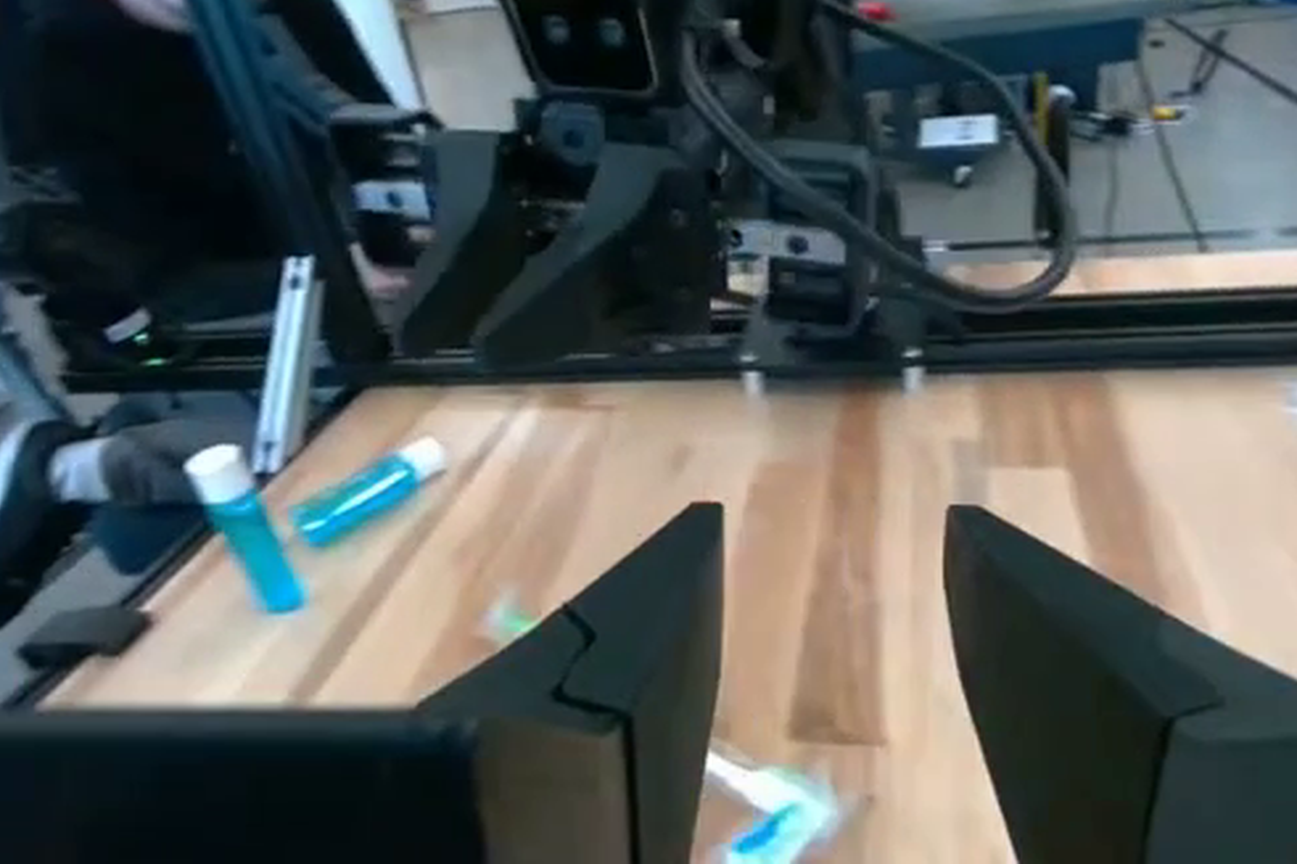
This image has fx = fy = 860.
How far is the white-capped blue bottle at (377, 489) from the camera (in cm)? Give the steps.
Physical span ≈ 9.3 cm
Endpoints: (298, 532), (444, 453)
Span in pixels = √((444 - 298)² + (532 - 453)²) = 166 px
Depth = focal length × physical span / span in pixels = 860 × 9.3 / 166 = 48.2 cm
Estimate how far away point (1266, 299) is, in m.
0.563
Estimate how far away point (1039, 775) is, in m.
0.078
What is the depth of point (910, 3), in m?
1.057
